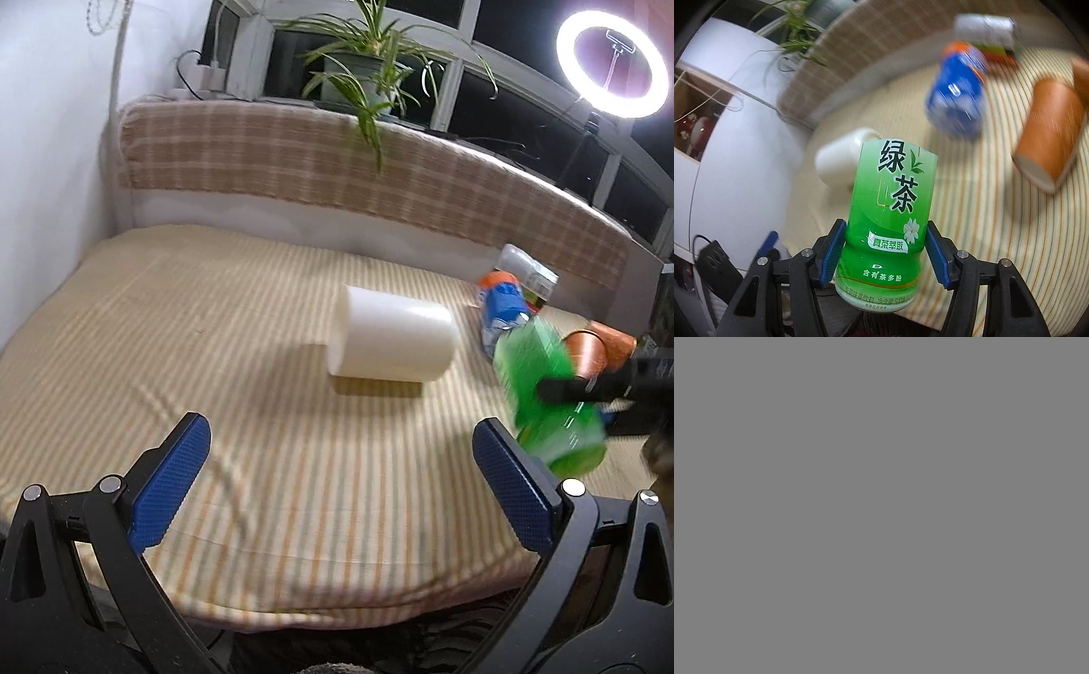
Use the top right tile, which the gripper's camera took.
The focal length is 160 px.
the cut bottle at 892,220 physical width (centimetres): 4.9
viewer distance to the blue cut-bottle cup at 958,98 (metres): 0.117
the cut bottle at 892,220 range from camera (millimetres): 86
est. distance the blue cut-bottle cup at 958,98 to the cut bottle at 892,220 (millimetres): 117
